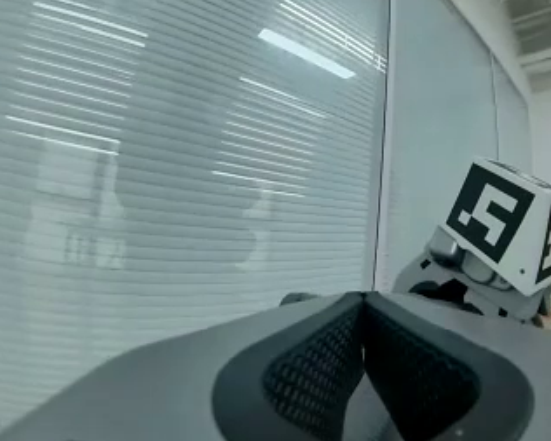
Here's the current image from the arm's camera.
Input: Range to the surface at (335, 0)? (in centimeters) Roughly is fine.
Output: 59 centimeters
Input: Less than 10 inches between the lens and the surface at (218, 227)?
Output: Nope
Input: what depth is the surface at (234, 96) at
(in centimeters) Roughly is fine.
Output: 53 centimeters
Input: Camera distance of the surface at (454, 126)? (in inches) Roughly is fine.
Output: 35 inches
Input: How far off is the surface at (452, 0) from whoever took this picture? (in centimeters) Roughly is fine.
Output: 84 centimeters
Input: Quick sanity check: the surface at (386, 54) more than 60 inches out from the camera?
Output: Nope
